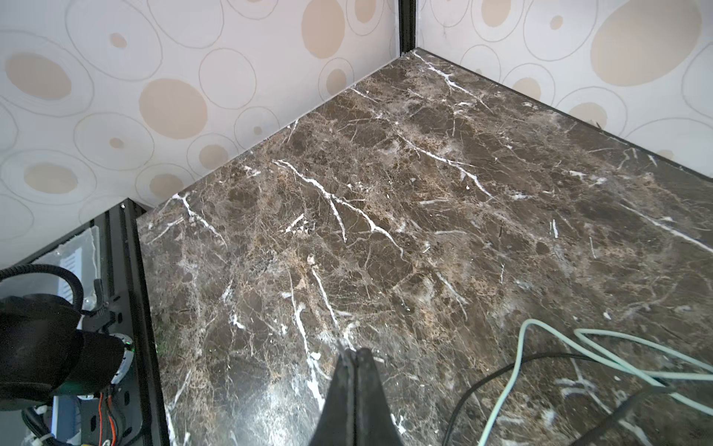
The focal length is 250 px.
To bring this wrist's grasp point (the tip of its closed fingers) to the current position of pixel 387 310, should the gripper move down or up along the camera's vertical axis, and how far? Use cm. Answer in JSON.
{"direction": "down", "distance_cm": 5.4}

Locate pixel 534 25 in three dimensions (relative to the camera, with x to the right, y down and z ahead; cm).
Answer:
(30.2, -30.8, 42.3)

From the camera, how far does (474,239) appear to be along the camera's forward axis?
33.7 centimetres

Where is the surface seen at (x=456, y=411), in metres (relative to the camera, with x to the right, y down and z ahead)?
(0.100, 0.178, 0.249)

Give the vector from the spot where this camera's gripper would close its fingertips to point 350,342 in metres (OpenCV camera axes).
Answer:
(-0.006, 0.087, 0.204)

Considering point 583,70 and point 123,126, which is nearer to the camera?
point 583,70

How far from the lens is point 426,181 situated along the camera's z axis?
0.40 meters

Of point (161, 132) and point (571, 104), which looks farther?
point (161, 132)

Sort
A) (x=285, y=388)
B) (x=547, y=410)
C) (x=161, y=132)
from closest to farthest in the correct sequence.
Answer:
(x=547, y=410) → (x=285, y=388) → (x=161, y=132)

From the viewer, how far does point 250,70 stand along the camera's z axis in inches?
19.63

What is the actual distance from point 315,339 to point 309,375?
0.04 meters

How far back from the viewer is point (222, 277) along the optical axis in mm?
375

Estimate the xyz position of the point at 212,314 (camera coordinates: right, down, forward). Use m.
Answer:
(-0.201, 0.123, 0.348)

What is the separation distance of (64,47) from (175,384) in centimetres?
45.8

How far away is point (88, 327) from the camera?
343mm

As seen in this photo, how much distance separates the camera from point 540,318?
27.7 cm

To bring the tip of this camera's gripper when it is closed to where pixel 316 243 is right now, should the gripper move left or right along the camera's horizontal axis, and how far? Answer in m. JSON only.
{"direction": "left", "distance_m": 0.058}

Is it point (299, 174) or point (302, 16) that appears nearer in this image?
point (299, 174)

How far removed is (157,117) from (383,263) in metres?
0.48

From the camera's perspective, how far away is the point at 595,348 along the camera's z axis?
25.5 cm

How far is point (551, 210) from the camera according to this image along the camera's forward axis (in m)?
0.34

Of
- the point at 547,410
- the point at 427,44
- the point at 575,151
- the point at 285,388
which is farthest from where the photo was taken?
the point at 427,44

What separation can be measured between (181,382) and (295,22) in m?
0.59

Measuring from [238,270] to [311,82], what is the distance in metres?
0.43

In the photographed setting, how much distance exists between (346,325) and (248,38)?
0.50m

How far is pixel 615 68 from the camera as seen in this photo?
0.37 meters

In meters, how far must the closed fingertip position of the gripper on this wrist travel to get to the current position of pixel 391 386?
0.21
